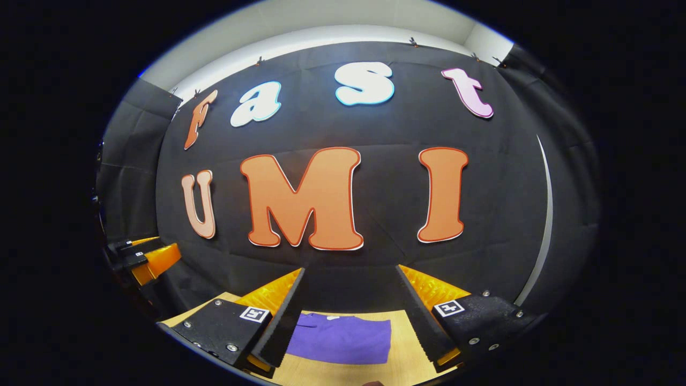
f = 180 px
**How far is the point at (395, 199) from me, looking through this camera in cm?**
20.4 cm

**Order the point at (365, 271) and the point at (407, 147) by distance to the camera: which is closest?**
the point at (407, 147)

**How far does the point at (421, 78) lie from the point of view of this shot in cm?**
17.4 cm

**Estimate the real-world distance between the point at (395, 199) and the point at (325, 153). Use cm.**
10.7 cm

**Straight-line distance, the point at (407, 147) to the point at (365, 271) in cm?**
19.9 cm

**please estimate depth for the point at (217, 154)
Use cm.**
20.1 cm

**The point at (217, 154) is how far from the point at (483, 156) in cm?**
40.3 cm

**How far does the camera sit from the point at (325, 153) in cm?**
19.8 cm

